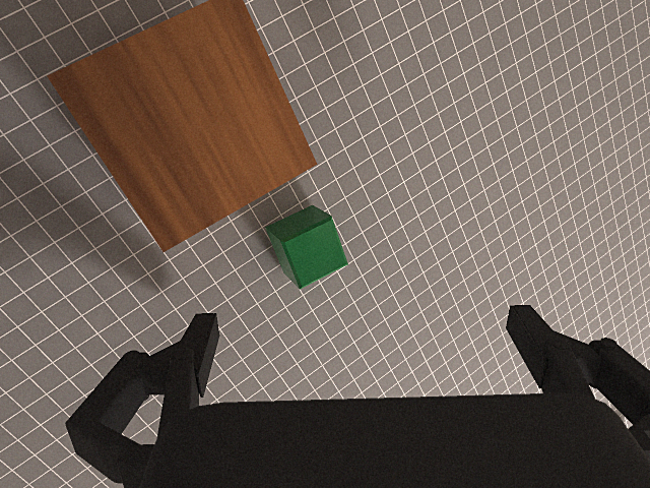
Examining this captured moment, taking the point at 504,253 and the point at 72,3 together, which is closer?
the point at 72,3

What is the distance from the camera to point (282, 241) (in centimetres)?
17.0

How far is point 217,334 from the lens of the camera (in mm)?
176

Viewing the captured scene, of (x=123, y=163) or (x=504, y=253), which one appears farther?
(x=504, y=253)

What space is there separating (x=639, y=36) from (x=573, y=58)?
0.137 ft

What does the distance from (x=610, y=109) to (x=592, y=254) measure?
75 millimetres

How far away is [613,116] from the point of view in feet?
0.797

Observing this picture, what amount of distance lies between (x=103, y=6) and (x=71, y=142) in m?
0.042

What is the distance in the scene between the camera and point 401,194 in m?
0.208

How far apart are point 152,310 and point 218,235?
0.118ft

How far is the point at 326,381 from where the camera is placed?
8.64 inches

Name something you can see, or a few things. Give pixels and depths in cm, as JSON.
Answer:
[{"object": "cube", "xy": [307, 245], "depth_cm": 17.4}, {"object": "block", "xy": [188, 118], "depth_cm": 12.1}]

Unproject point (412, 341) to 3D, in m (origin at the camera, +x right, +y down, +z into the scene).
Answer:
(0.041, 0.045, 0.232)

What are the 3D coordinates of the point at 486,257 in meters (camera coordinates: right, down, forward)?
(0.077, 0.007, 0.236)

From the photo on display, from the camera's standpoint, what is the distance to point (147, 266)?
17.5 centimetres

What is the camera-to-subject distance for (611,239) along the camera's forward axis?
0.268m

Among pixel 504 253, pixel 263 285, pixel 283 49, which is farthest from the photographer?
pixel 504 253

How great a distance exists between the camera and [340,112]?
0.613ft
